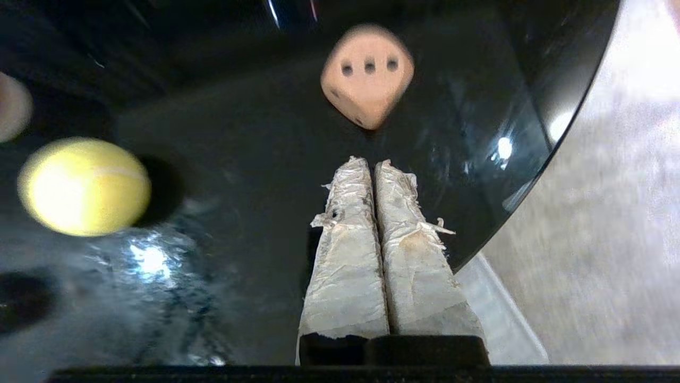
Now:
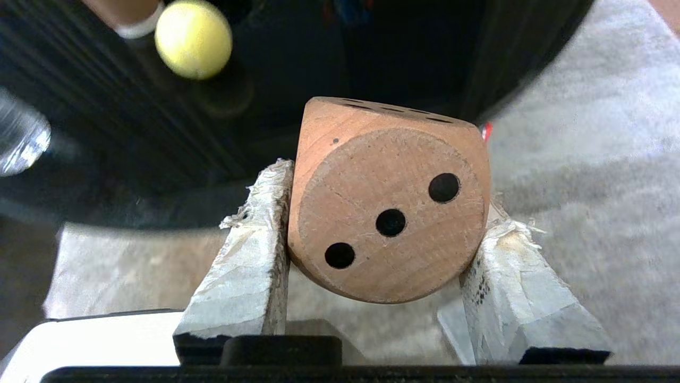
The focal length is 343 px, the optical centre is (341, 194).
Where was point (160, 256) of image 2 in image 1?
hidden
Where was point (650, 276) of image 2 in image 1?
[588, 256]
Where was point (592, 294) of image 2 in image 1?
[539, 277]
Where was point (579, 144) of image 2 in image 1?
hidden
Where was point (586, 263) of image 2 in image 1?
[536, 248]
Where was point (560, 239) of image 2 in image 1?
[516, 228]
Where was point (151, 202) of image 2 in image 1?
out of view
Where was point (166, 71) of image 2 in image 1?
hidden
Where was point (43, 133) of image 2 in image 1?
out of view
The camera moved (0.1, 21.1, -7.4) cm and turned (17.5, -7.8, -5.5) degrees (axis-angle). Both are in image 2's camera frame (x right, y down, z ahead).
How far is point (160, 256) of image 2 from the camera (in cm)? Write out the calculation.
Match in image 1: hidden, so can't triangulate
Depth by eye ≈ 73.4 cm
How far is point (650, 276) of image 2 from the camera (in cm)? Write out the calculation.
Match in image 1: (588, 256)
Lens distortion: small
Corrected for the turn = (588, 256) rotated by (-17.5, 7.8, 5.5) degrees = (694, 426)
Shift in y = 426 - 276 = 150 px
Pixels from centre = 426 - 194 = 232 px
Depth = (focal length * move down - pixels from centre * move ahead) / shift = (343 * 21.1 - 232 * (-7.4)) / 150 = (7237.3 - (-1716.8)) / 150 = 8954.1 / 150 = 59.7 cm
